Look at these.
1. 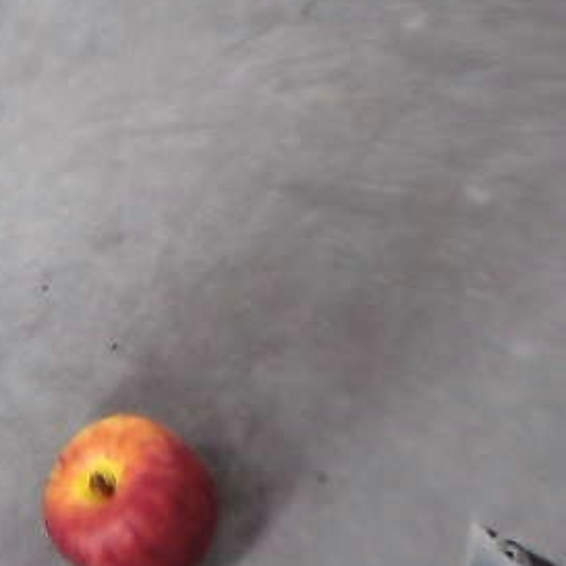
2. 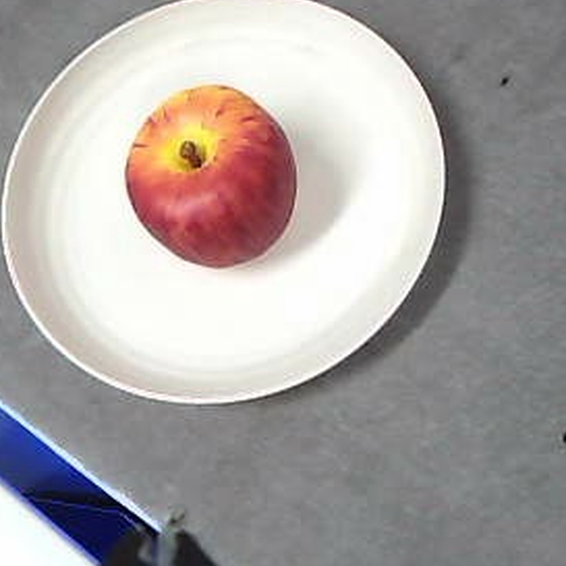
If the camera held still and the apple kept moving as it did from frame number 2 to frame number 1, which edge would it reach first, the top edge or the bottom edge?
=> the bottom edge
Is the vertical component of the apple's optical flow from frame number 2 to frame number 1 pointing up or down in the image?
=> down
